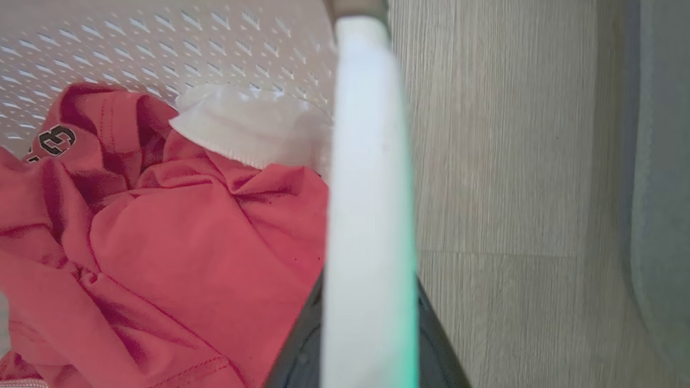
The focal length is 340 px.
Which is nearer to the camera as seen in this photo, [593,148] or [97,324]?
[97,324]

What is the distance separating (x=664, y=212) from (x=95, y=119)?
316mm

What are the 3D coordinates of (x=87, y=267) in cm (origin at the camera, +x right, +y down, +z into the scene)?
(-12.5, 3.5, 17.1)

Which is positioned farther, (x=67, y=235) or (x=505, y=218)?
(x=505, y=218)

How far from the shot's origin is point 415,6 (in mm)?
375

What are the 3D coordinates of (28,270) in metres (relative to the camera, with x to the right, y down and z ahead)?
(-0.143, 0.035, 0.158)

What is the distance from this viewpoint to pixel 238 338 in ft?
0.549

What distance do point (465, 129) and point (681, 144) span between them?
0.204m

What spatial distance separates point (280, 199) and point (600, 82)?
33.6 cm

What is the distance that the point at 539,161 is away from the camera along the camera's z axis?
0.333 metres

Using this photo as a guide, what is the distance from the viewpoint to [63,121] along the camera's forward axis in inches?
7.79

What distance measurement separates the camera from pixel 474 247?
34.2cm

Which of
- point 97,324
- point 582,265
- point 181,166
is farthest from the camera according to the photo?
point 582,265

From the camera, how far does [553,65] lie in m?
0.335

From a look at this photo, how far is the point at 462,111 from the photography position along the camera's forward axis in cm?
35.6

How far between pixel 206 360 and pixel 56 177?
12.4 cm

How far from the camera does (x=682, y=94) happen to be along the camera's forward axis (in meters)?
0.158

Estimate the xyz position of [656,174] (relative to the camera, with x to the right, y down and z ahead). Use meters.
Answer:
(0.169, -0.011, 0.174)

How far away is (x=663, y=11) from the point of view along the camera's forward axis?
0.172 metres

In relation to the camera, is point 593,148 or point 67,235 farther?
point 593,148

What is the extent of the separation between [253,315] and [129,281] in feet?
0.201

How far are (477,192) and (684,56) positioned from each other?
0.662ft

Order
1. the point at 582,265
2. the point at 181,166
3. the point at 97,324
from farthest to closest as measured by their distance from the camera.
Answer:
the point at 582,265, the point at 181,166, the point at 97,324
